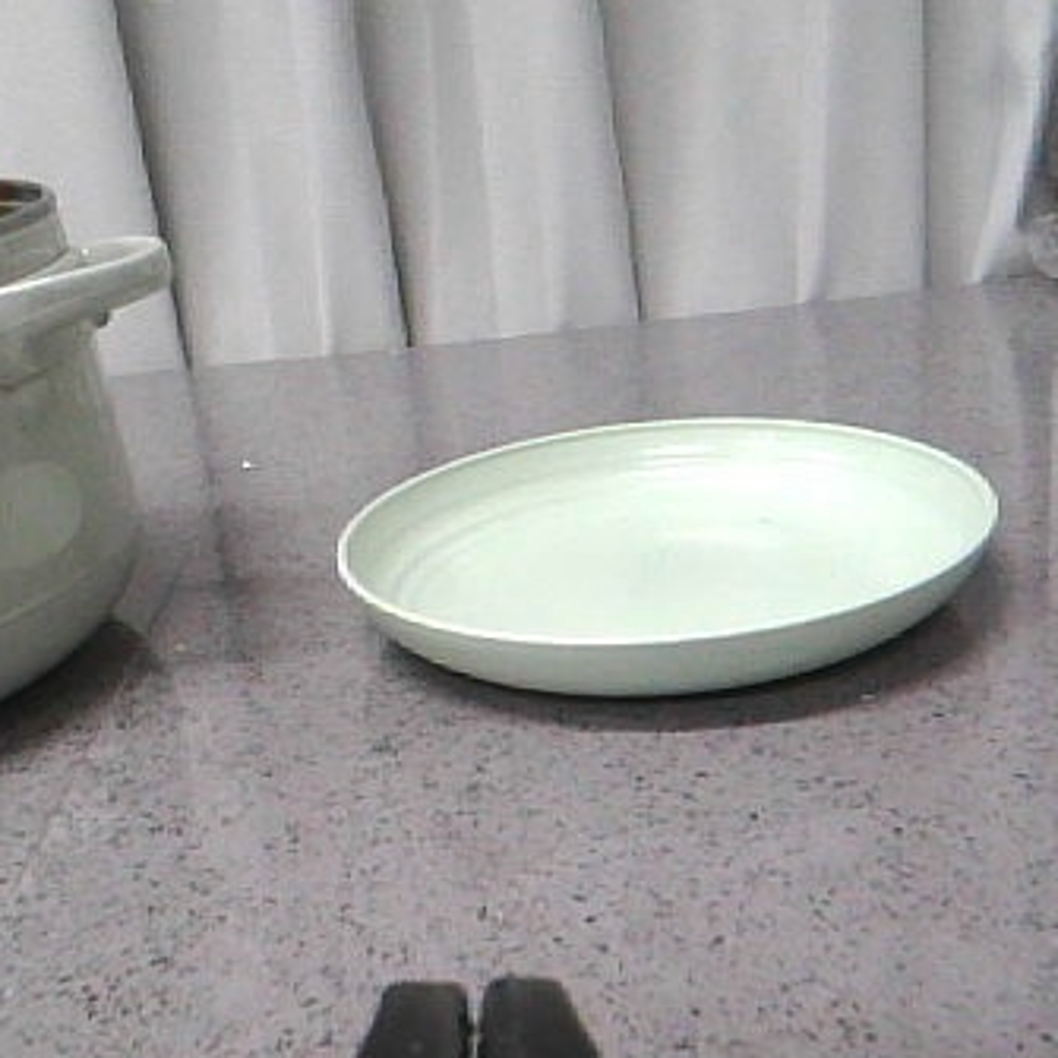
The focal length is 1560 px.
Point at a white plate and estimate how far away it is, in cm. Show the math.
Location: (699, 551)
Edge pixels: (339, 557), (977, 557)
Size in pixels = 977 - 339 = 638 px
Physical size: about 18.8 cm
Depth = focal length * physical size / size in pixels = 1560 * 18.8 / 638 = 46.0 cm
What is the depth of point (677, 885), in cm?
34.3
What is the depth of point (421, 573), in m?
0.504
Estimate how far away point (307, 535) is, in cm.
58.7
